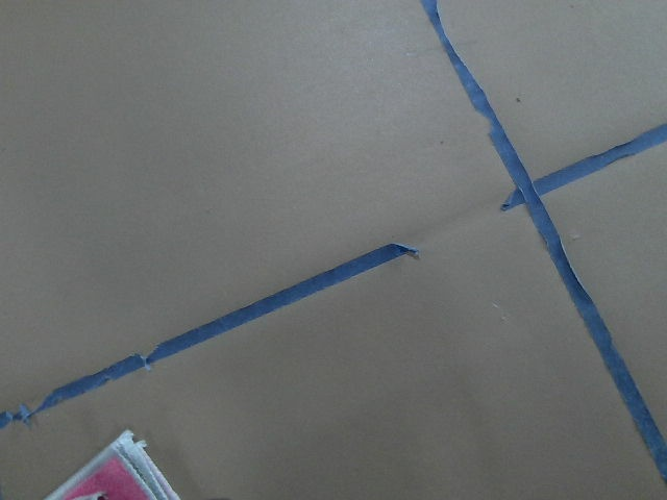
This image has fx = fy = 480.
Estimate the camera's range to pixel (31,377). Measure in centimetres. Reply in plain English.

Somewhere near 33.0 cm.

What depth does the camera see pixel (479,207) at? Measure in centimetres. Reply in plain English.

Roughly 30.5 cm from the viewpoint.

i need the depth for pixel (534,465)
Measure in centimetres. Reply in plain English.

27.9 cm.

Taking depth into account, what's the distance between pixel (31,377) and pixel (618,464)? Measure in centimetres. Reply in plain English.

Straight line: 37.5 cm.

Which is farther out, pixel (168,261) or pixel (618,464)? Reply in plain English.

I think pixel (168,261).

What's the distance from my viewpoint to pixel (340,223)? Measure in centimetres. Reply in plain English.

Depth: 31.7 cm.

